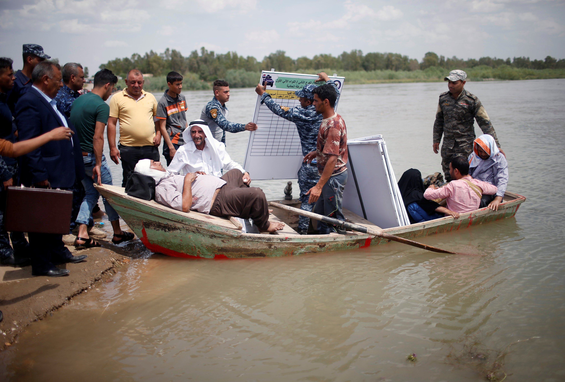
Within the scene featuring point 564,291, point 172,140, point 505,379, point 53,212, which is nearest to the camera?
point 505,379

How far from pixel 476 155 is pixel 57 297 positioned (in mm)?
5189

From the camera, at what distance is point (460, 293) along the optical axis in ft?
11.7

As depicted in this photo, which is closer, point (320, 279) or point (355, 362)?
point (355, 362)

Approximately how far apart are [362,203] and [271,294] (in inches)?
74.2

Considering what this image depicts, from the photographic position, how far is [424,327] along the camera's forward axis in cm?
307

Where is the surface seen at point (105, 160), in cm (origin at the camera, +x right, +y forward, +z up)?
(-220, 456, 38)

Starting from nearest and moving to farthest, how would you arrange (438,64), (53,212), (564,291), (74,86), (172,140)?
(53,212) → (564,291) → (74,86) → (172,140) → (438,64)

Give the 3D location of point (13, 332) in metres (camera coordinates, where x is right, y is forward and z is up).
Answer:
(-2.13, 2.91, -1.12)

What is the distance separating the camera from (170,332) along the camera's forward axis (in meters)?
3.04

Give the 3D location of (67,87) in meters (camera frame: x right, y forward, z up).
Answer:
(-2.57, 4.39, 1.24)

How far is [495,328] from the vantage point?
304cm

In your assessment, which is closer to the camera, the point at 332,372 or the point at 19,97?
the point at 332,372

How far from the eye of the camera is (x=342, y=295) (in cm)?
358

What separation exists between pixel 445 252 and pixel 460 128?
83.3 inches

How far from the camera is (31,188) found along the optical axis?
112 inches

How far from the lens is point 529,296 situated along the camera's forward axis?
3502mm

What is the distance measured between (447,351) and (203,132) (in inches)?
124

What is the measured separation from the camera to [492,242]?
477cm

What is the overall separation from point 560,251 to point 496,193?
976mm

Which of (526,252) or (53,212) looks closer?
(53,212)

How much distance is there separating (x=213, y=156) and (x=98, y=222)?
2.50 m

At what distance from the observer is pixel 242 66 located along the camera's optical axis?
71625mm
